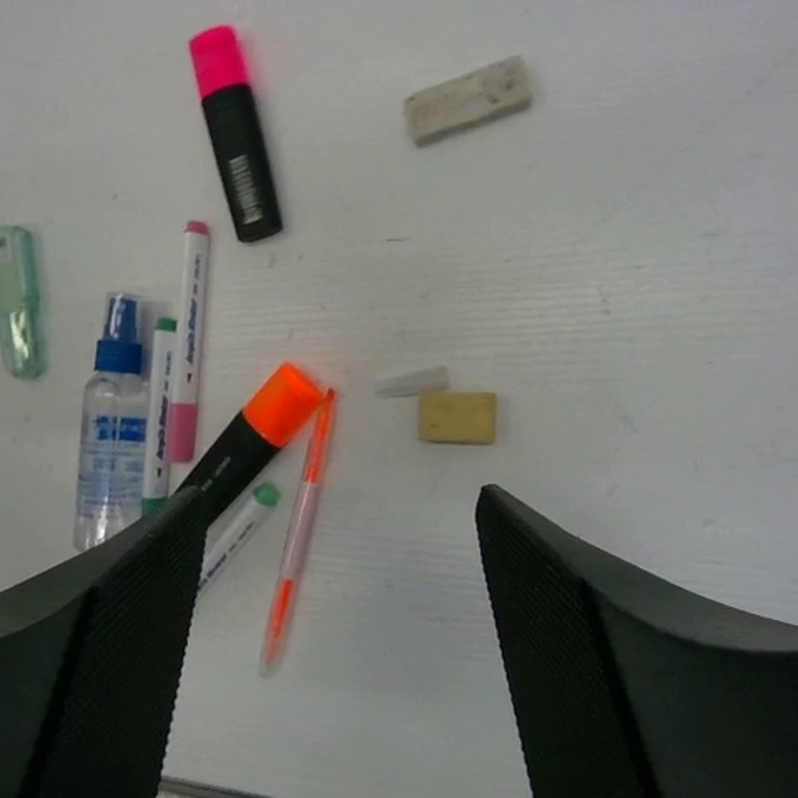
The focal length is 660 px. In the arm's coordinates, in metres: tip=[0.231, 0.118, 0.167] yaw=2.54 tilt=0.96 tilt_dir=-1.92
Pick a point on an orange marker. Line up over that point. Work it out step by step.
Orange marker: pixel (306, 502)
Where the gripper would land: (457, 461)
Offset right in the image ≈ -0.071 m
Offset up in the image ≈ -0.021 m
Image right, in the arm's axes = (cos(yaw), sin(yaw)) = (cos(2.54), sin(2.54)) = (-0.824, 0.566)
Image up, in the arm's axes = (-sin(yaw), cos(yaw)) = (-0.566, -0.824)
Move = offset right × image right + offset up × image up = -0.071 × (-0.824, 0.566) + (-0.021) × (-0.566, -0.824) = (0.070, -0.023) m
New position = tip + move = (0.231, 0.118) + (0.070, -0.023) = (0.301, 0.095) m
Distance to move = √(0.070² + (-0.023)²) = 0.074 m
Lined up already (within 0.02 m)? 0.074 ≥ 0.02, so no
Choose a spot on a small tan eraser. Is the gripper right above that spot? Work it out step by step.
Small tan eraser: pixel (454, 416)
Where the gripper would land: (457, 461)
Offset right in the image ≈ 0.001 m
Offset up in the image ≈ 0.019 m
Image right, in the arm's axes = (cos(yaw), sin(yaw)) = (cos(2.54), sin(2.54)) = (-0.824, 0.566)
Image up, in the arm's axes = (-sin(yaw), cos(yaw)) = (-0.566, -0.824)
Move = offset right × image right + offset up × image up = 0.001 × (-0.824, 0.566) + 0.019 × (-0.566, -0.824) = (-0.012, -0.015) m
New position = tip + move = (0.231, 0.118) + (-0.012, -0.015) = (0.219, 0.103) m
Distance to move = √((-0.012)² + (-0.015)²) = 0.019 m
Lined up (within 0.02 m)? 0.019 < 0.02, so yes
